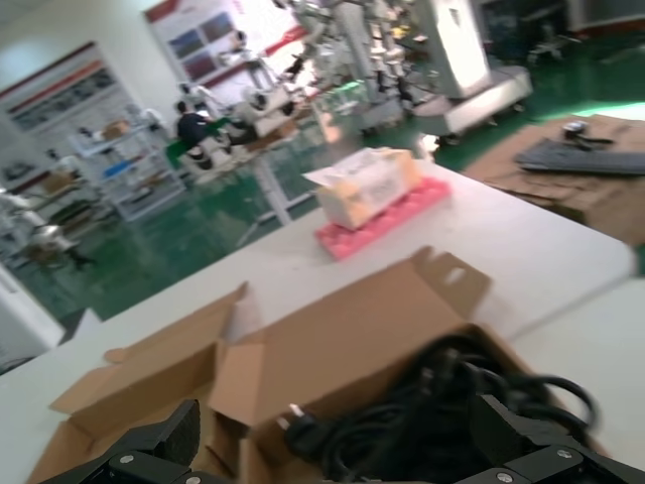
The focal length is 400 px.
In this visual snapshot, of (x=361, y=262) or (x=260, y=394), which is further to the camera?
(x=361, y=262)

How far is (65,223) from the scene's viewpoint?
249.80 inches

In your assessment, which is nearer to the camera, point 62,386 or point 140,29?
point 62,386

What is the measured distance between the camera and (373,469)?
0.865 ft

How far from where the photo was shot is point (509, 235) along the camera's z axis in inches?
19.84

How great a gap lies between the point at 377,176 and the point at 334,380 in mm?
369

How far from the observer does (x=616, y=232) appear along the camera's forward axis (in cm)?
110.7

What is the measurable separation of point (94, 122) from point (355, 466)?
754.6 cm

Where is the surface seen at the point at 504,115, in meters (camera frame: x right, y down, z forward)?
(1.095, -0.783, 2.388)

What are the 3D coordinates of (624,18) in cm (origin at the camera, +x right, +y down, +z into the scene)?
(195.7, -147.1, 255.2)

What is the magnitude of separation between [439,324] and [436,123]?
2.310 meters

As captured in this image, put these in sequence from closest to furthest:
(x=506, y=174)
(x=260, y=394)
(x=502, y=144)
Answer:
(x=260, y=394), (x=506, y=174), (x=502, y=144)

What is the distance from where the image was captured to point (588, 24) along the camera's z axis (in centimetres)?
273.8

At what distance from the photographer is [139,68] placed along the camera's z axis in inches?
250.09

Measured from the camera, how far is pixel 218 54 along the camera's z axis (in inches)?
252.31

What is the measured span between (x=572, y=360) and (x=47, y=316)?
2.678 meters

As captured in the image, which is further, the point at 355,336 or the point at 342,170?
the point at 342,170

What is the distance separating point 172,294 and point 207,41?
260.78 inches

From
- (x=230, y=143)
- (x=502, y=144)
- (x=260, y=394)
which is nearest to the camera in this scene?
(x=260, y=394)

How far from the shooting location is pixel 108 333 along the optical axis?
849mm

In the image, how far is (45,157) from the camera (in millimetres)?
6443

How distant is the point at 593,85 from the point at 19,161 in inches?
305.63

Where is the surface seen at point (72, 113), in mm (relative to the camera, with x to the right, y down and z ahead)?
(-4111, -2127, 6362)
